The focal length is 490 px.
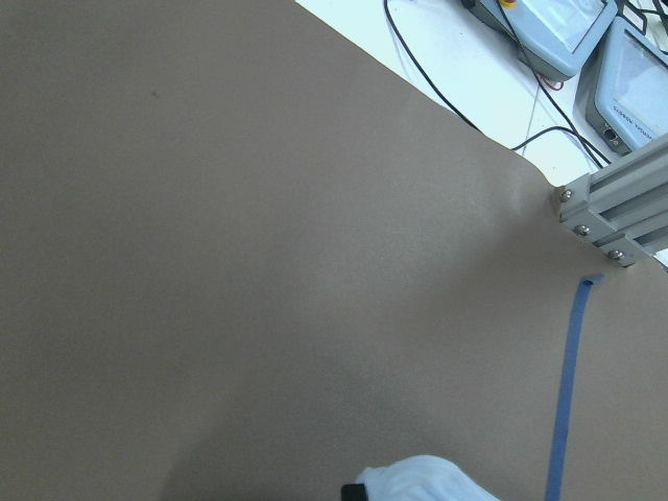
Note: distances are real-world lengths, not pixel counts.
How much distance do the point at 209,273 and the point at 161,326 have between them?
3.1cm

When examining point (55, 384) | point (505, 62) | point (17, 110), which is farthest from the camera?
point (505, 62)

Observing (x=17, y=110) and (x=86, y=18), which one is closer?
(x=17, y=110)

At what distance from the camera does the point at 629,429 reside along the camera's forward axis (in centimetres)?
29.5

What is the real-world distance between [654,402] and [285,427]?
0.252 m

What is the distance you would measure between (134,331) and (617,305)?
0.305 m

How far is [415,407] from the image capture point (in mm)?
238

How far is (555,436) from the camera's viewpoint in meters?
0.269

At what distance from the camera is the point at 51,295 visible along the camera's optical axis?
0.189 metres

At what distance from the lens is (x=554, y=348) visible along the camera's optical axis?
292mm

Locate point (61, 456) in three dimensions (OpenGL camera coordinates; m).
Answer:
(-0.097, -0.072, -0.172)

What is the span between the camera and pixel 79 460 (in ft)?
0.571

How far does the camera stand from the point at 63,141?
21.1 cm

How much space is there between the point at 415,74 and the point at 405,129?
0.715 feet

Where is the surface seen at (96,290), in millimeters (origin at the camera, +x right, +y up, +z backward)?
(-96, -15, -196)

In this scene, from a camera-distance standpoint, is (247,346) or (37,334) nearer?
(37,334)

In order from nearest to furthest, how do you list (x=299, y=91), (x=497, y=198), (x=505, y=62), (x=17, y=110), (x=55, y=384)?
1. (x=55, y=384)
2. (x=17, y=110)
3. (x=299, y=91)
4. (x=497, y=198)
5. (x=505, y=62)

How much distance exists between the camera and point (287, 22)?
0.960 feet

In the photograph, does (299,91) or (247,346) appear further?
(299,91)

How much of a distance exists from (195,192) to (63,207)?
0.056 m

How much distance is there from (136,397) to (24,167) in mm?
106

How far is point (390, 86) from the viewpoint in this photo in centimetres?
31.2

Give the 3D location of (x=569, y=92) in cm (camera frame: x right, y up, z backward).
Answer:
(29.0, 19.9, -59.8)
